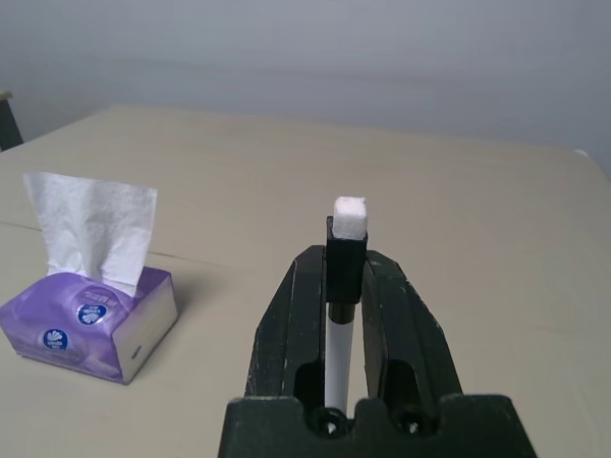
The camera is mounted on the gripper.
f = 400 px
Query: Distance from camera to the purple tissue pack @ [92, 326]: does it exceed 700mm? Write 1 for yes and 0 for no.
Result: 0
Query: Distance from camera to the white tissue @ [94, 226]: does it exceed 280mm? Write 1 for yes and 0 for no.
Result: 1
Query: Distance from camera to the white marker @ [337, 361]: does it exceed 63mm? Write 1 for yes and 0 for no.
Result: 1
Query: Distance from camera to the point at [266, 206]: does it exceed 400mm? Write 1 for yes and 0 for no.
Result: 1
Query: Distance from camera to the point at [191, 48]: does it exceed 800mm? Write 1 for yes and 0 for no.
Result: 1
